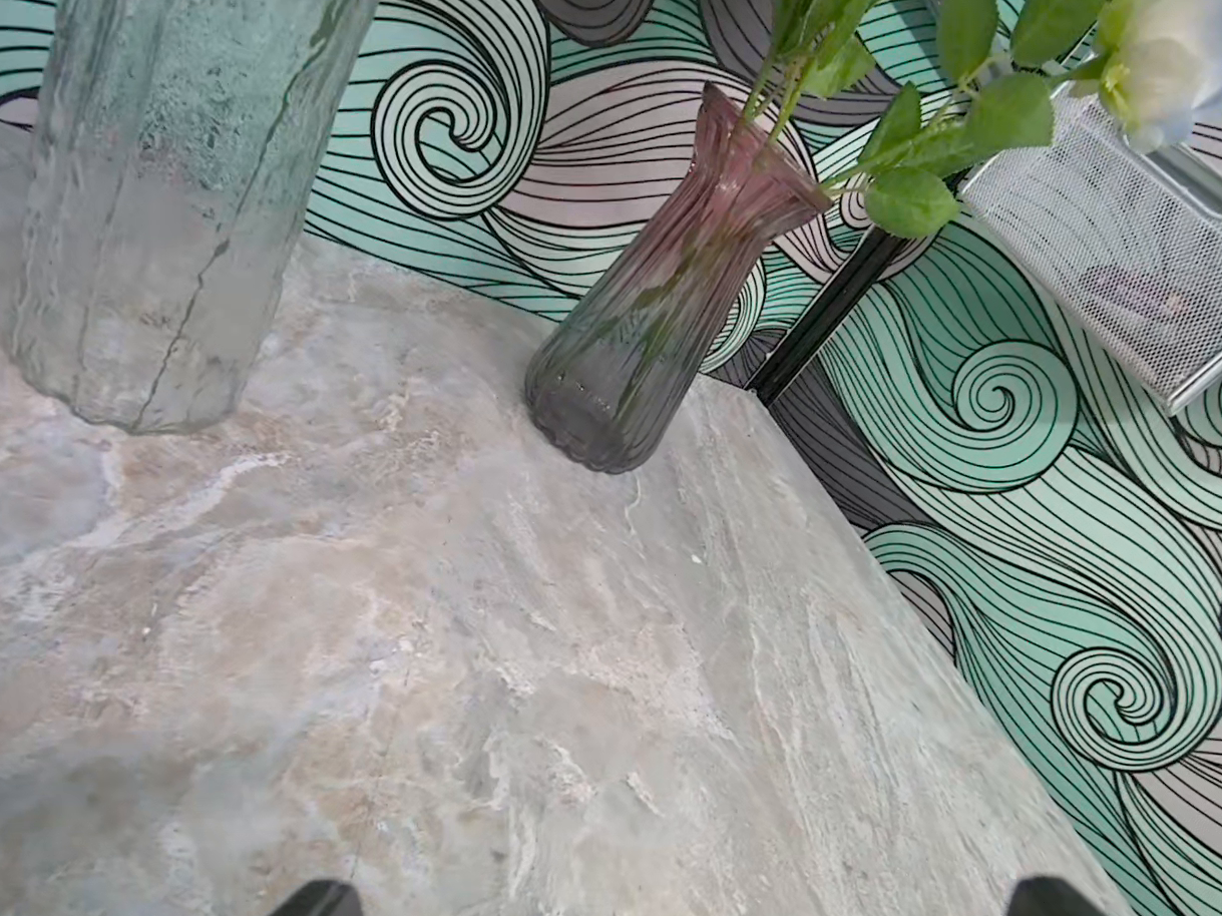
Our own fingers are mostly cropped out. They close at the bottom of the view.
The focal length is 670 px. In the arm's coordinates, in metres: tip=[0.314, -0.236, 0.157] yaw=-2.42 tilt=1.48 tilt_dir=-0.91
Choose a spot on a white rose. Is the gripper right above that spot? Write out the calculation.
White rose: pixel (1167, 69)
Going straight down, the gripper lands: below the image
Offset right in the image ≈ 0.130 m
Offset up in the image ≈ 0.317 m
Image right, in the arm's axes = (cos(yaw), sin(yaw)) = (cos(-2.42), sin(-2.42)) = (-0.751, -0.661)
Image up, in the arm's axes = (-sin(yaw), cos(yaw)) = (0.661, -0.751)
Move = offset right · image right + offset up · image up = 0.130 · (-0.751, -0.661) + 0.317 · (0.661, -0.751) = (0.112, -0.324) m
Target = tip + move = (0.314, -0.236) + (0.112, -0.324) = (0.426, -0.560) m
Length of the move = √(0.112² + (-0.324)²) = 0.343 m
Lined up (within 0.02 m)? 0.343 ≥ 0.02, so no
